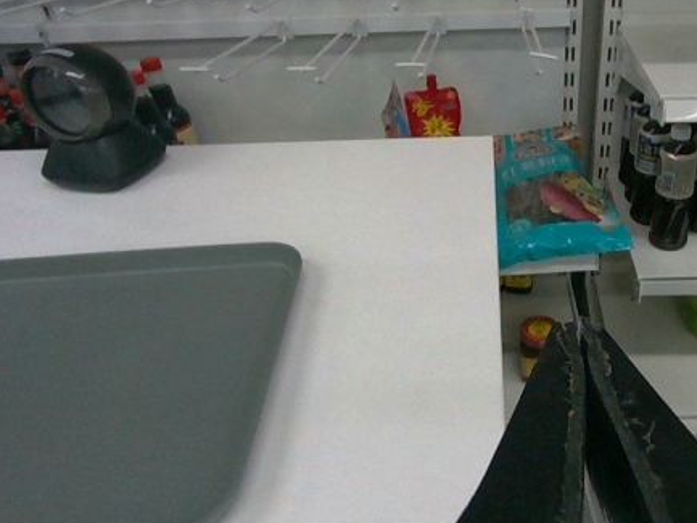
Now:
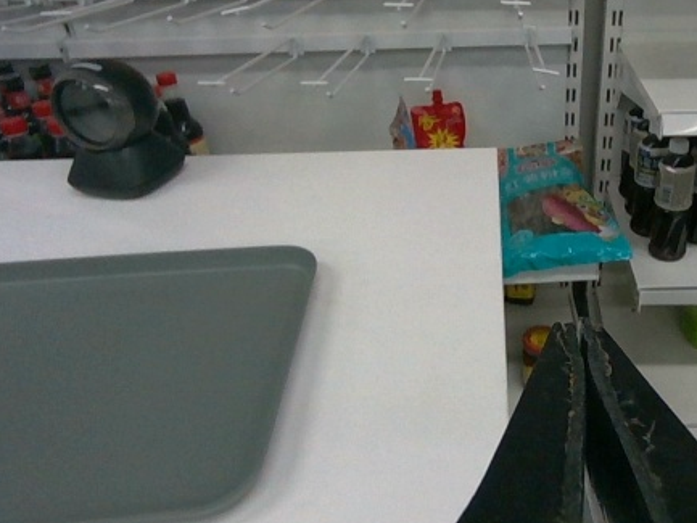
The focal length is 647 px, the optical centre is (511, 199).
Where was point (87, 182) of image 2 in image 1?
[62, 174]
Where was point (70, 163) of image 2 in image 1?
[44, 154]
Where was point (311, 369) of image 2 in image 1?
[295, 376]
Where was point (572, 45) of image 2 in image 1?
[570, 28]
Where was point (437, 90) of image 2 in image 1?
[431, 75]
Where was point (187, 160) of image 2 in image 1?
[168, 150]
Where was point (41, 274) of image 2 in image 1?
[9, 273]
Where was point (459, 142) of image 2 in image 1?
[454, 129]
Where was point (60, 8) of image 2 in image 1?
out of view
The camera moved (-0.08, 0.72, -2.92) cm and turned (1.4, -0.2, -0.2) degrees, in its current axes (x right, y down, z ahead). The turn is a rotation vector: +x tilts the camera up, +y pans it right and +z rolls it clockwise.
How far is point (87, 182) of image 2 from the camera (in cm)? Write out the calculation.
In image 1: (62, 174)
Lens distortion: small
Without the rotation = (62, 174) rotated by (-1.4, 0.2, 0.2) degrees = (66, 188)
Disparity in x = 66 - 87 = -21 px
Pixels from centre = 66 - 511 = -445 px
Depth = (focal length * move right - pixels from centre * move ahead) / disparity = (647 * (-0.08) - (-445) * (-2.92)) / (-21) = (-51.76 - 1299.4) / (-21) = -1351.16 / (-21) = 64.3 cm
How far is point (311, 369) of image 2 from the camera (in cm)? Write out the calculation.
In image 1: (295, 376)
Lens distortion: small
Without the rotation = (295, 376) rotated by (-1.4, 0.2, 0.2) degrees = (295, 392)
Disparity in y = 392 - 369 = 23 px
Pixels from centre = 392 - 199 = 193 px
Depth = (focal length * move down - pixels from centre * move ahead) / disparity = (647 * 0.72 - 193 * (-2.92)) / 23 = (465.84 - (-563.56)) / 23 = 1029.4 / 23 = 44.8 cm
